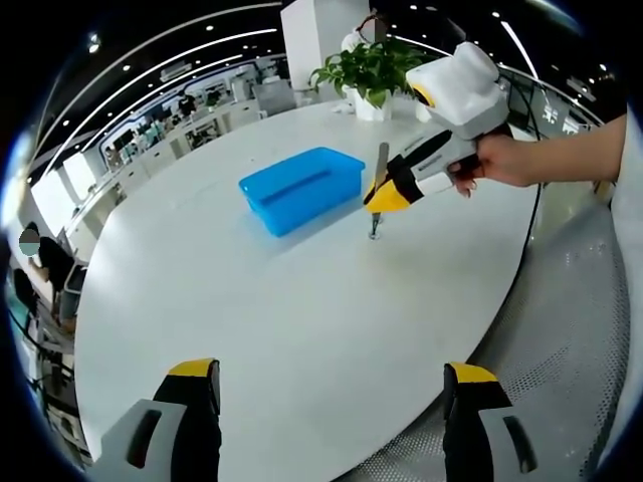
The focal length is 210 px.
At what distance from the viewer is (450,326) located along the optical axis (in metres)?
0.185

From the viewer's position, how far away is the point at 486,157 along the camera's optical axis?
0.450 feet

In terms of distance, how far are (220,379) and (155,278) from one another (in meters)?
0.230

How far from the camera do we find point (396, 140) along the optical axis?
487mm

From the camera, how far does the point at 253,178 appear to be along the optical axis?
12.26 inches

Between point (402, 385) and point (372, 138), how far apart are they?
0.563m

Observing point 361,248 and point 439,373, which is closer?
point 439,373

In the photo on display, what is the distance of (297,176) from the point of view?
361 millimetres

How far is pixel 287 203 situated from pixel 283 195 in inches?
4.19

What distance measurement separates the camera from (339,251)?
0.260 metres

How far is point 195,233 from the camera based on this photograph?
32.3 cm

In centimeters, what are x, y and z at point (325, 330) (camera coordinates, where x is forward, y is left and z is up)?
(19.9, 0.8, -6.9)

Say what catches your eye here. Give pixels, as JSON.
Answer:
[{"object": "blue container", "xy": [300, 185]}, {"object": "potted plant", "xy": [372, 75]}]

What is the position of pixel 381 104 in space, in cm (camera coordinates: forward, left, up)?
(52.7, -15.2, 49.3)

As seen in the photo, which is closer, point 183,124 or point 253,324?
point 253,324

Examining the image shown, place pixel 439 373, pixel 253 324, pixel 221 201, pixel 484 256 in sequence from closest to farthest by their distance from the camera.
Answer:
pixel 439 373 < pixel 253 324 < pixel 484 256 < pixel 221 201

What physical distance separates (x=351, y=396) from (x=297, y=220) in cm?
22.5

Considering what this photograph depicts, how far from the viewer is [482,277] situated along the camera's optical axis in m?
0.213
